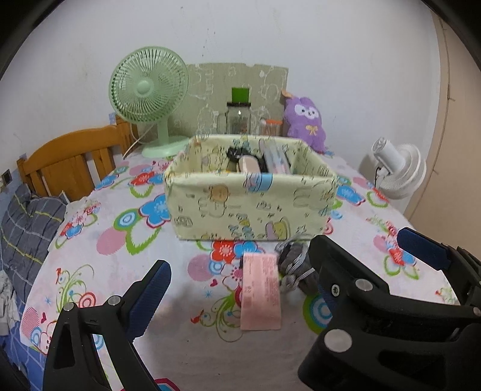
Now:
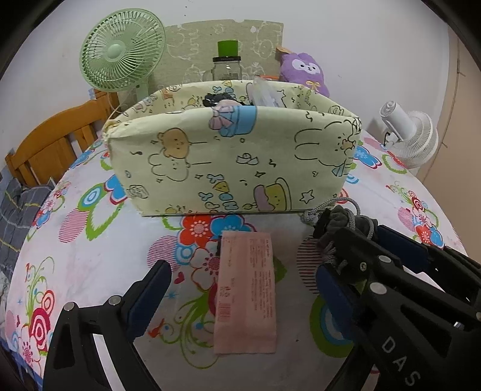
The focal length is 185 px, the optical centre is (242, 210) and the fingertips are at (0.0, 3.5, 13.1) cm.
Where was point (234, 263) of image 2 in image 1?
[252, 272]
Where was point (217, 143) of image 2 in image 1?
[246, 195]
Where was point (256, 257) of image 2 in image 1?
[267, 269]
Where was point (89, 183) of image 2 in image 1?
[121, 206]
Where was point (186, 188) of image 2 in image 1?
[220, 221]
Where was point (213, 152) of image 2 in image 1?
[242, 200]
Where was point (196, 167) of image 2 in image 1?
[230, 209]
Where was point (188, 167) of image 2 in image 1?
[225, 208]
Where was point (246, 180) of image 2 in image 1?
[261, 218]
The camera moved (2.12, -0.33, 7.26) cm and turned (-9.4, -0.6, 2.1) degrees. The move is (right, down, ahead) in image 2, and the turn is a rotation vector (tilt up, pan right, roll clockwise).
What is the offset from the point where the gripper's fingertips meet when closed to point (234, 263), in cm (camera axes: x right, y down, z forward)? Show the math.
Same point in image 1: (252, 272)
Lens distortion: too large to triangulate
Estimated depth ≈ 12.7 cm
Right of the camera = (x − centre x) × depth ÷ focal length = (234 − 242) × 12.7 ÷ 185 = -0.5 cm
Down from the camera = (y − centre y) × depth ÷ focal length = (263 − 210) × 12.7 ÷ 185 = 3.6 cm
Offset = (right, down, depth) − fingertips = (-0.5, 3.6, 12.7) − (0.0, 3.5, 13.1) = (-0.5, 0.1, -0.4) cm
Would closing now pinch that exact spot? yes
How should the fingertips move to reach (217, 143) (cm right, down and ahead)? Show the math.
Same point in image 1: (246, 195)
Lens distortion: small
With the camera's turn undone = (246, 195) rotated by (9.4, 0.6, -2.1) degrees = (247, 164)
Parallax in x = 247 − 217 = 30 px
Pixels from centre = 247 − 242 = 5 px
Depth = (focal length × move right − pixels from centre × move ahead) ÷ parallax = (185 × 2.12 − 5 × 7.26) ÷ 30 = (392.2 − 36.3) ÷ 30 = 355.9 ÷ 30 = 11.9 cm
Right of the camera ≈ -1.7 cm
Down from the camera ≈ -4.6 cm
Offset = (right, down, depth) − fingertips = (-1.7, -4.6, 11.9) − (0.0, 3.5, 13.1) = (-1.7, -8.1, -1.2) cm
Would closing now pinch that exact spot? no
